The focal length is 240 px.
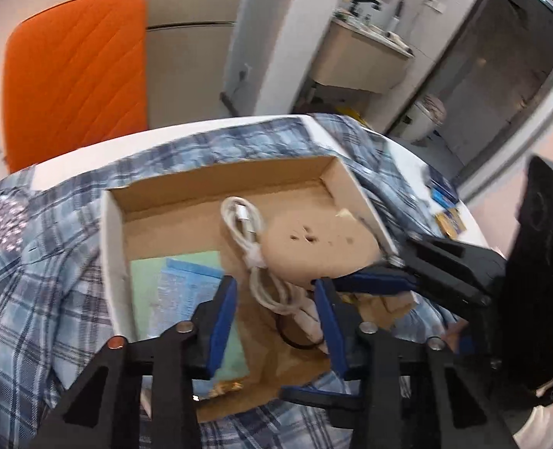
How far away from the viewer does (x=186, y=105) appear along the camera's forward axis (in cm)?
86.7

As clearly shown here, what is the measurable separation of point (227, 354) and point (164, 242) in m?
0.109

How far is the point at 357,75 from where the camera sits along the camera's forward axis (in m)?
1.207

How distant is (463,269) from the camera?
11.0 cm

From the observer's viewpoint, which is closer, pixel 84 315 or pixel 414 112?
pixel 84 315

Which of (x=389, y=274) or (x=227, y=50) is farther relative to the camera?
(x=227, y=50)

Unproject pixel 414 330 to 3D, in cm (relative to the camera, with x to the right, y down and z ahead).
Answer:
(15.7, 12.1, 21.6)

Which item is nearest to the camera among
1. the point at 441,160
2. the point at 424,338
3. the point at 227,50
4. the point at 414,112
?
the point at 424,338

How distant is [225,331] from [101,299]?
0.469 ft

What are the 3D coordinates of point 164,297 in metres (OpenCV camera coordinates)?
(-0.066, 0.043, 0.123)

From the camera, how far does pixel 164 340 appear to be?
0.224 feet

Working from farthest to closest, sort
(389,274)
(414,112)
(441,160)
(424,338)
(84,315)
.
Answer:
(441,160), (414,112), (424,338), (84,315), (389,274)

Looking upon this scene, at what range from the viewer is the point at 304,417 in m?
0.152

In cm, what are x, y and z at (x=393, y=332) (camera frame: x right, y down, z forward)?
(12.2, 11.3, 20.5)

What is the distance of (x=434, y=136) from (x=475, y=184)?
1848 mm

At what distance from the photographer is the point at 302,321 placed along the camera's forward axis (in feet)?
0.596

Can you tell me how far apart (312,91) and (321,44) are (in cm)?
65.3

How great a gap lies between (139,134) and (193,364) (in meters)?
0.287

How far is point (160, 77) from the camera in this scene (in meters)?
0.681

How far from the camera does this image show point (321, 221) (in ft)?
0.519

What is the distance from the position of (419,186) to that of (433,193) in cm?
3.1

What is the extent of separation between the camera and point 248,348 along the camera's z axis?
172 mm

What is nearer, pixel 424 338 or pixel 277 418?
pixel 277 418
